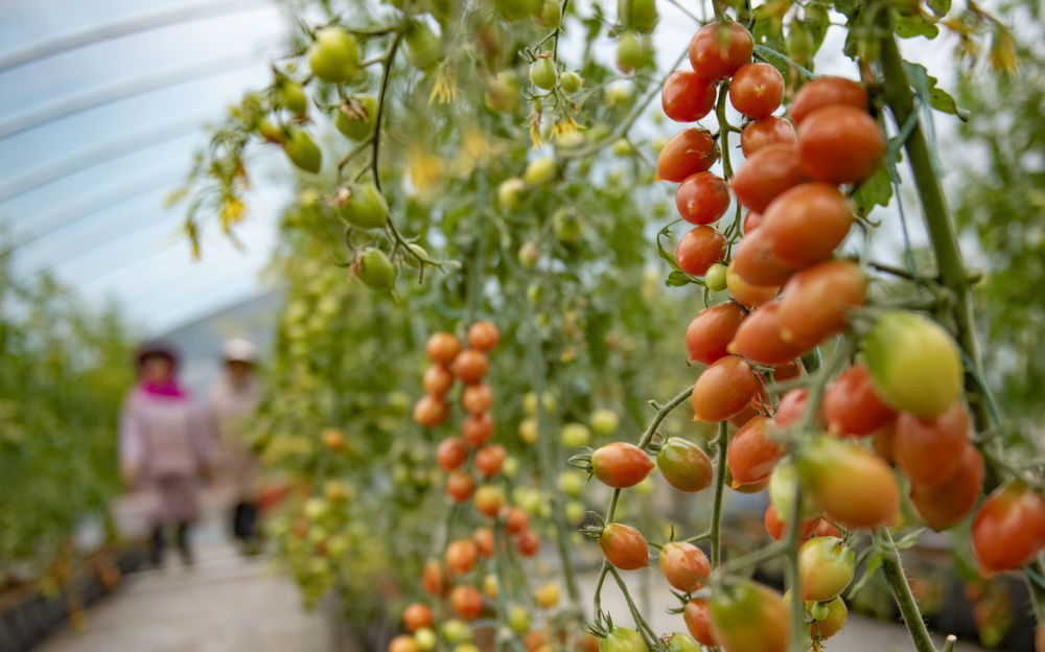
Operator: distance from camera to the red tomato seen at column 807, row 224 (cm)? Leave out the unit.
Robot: 28.3
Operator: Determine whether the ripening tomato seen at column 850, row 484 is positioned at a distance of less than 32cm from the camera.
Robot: yes
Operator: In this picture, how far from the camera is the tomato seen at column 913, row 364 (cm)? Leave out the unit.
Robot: 24.5
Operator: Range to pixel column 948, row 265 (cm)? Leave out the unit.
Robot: 29.6
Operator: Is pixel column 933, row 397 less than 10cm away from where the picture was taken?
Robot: no
